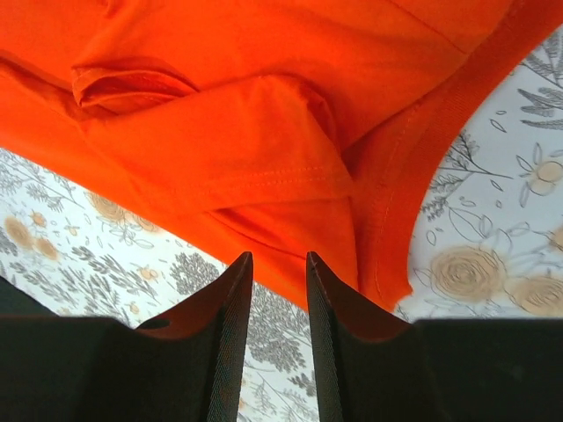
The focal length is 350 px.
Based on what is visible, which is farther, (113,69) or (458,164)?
(113,69)

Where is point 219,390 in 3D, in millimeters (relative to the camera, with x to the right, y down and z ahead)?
(-13, 37, 72)

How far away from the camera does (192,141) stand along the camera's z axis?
0.677ft

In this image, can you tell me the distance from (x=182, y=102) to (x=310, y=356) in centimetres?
22.1

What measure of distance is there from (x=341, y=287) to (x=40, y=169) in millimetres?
328

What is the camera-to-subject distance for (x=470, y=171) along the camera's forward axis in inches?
6.98

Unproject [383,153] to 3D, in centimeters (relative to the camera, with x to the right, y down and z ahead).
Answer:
(5.3, -3.2, 18.0)

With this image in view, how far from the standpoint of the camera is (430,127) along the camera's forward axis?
6.61 inches

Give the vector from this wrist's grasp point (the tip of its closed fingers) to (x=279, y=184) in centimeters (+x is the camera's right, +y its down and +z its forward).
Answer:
(0.0, -3.7, 5.0)

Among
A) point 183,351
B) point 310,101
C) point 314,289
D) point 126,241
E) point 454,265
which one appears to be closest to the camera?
point 183,351

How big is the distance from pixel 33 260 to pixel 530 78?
483mm

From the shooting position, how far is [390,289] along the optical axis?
211mm

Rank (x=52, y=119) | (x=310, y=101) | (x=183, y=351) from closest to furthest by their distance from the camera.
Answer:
1. (x=183, y=351)
2. (x=310, y=101)
3. (x=52, y=119)

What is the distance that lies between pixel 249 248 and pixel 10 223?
1.041 feet

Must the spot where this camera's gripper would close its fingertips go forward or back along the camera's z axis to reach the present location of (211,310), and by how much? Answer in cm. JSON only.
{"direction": "back", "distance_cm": 6.5}

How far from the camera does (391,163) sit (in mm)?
182

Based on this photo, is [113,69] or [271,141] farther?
[113,69]

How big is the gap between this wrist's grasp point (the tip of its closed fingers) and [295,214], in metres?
0.06

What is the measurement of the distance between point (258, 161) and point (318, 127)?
4.4 cm

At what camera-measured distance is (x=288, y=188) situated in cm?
19.8

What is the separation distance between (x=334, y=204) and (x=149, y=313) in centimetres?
25.3

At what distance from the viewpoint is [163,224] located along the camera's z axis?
0.27m

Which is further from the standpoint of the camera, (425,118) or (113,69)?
(113,69)

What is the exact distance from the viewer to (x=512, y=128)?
161 millimetres

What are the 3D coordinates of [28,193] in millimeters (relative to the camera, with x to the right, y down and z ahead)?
(-252, -21, 340)

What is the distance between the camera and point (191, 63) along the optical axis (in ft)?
0.66

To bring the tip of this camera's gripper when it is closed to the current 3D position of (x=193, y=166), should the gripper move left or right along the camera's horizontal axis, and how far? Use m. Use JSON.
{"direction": "left", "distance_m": 0.053}
